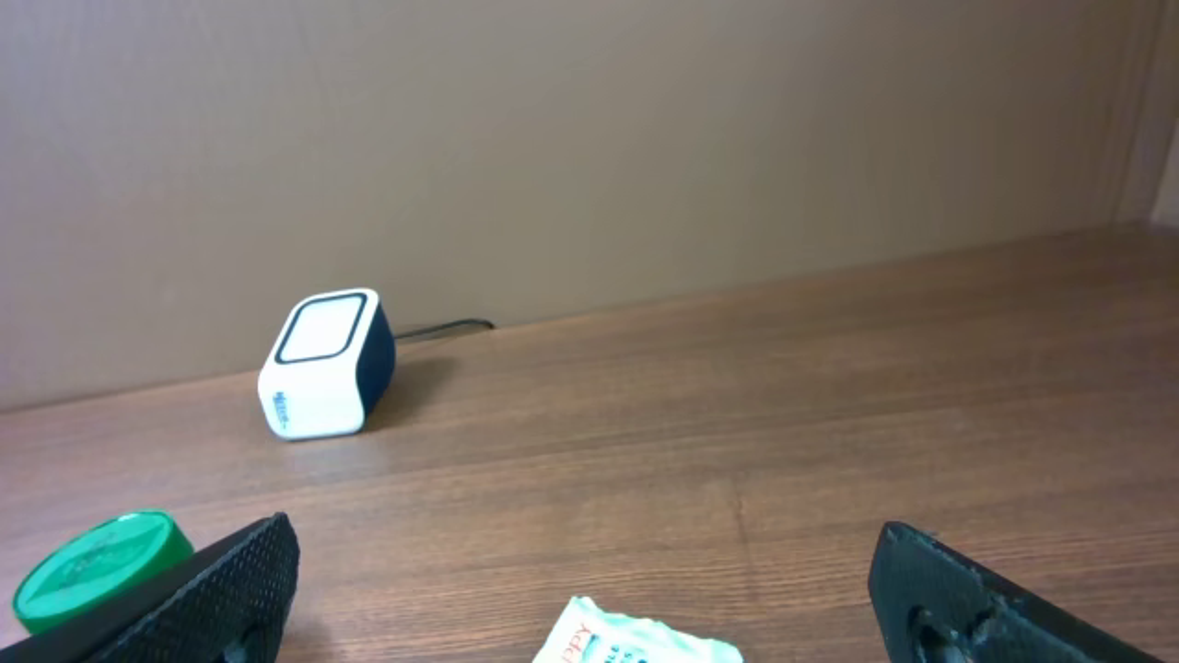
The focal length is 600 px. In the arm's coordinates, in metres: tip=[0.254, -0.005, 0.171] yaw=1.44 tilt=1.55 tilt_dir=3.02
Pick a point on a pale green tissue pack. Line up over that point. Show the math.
Pale green tissue pack: pixel (595, 636)
Spot straight below the gripper: below the image
Error right in the image ≈ -0.024 m
Error up in the image ≈ 0.101 m
Image right, in the arm's axes = (cos(yaw), sin(yaw)) = (cos(1.44), sin(1.44)) = (0.130, 0.991)
Image up, in the arm's axes = (-sin(yaw), cos(yaw)) = (-0.991, 0.130)
Move = error right × image right + error up × image up = -0.024 × (0.130, 0.991) + 0.101 × (-0.991, 0.130) = (-0.103, -0.011) m
New position = tip + move = (0.254, -0.005) + (-0.103, -0.011) = (0.151, -0.016) m
Distance to move = √((-0.103)² + (-0.011)²) = 0.104 m
Lined up already (within 0.02 m)? 0.104 ≥ 0.02, so no
